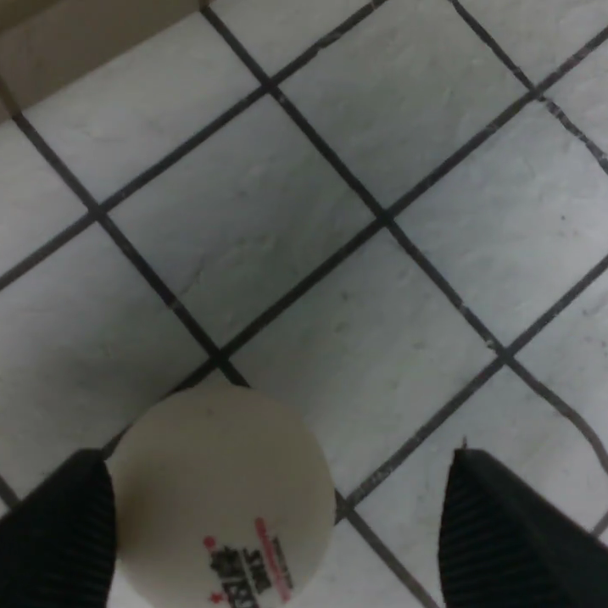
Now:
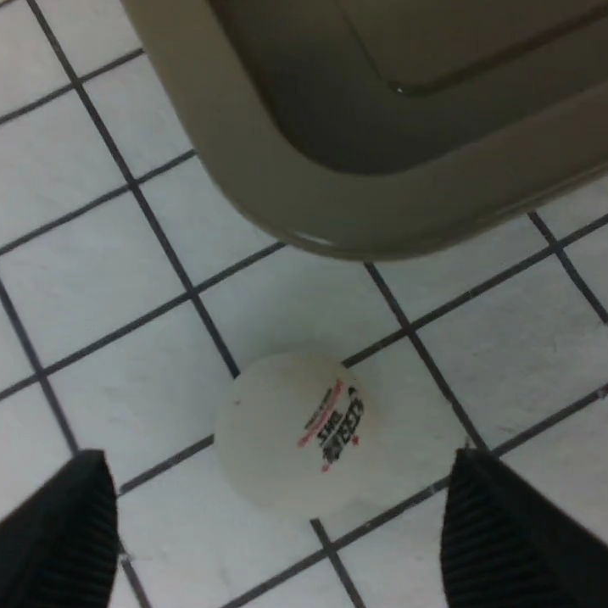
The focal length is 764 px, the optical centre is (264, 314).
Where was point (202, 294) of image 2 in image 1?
out of view
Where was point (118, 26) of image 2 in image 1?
out of view
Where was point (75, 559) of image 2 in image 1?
on the gripper
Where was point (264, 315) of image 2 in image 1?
out of view
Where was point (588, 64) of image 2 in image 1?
out of view
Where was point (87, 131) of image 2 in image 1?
out of view
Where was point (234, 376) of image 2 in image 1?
out of view
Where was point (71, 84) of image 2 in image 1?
out of view
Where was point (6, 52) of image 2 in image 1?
out of view
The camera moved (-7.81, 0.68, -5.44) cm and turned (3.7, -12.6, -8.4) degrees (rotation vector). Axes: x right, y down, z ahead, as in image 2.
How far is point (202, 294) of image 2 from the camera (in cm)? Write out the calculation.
In image 1: out of view, so can't triangulate
Estimated depth: about 22.3 cm
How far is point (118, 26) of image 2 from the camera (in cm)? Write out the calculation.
In image 1: out of view, so can't triangulate
Estimated depth: about 25.3 cm
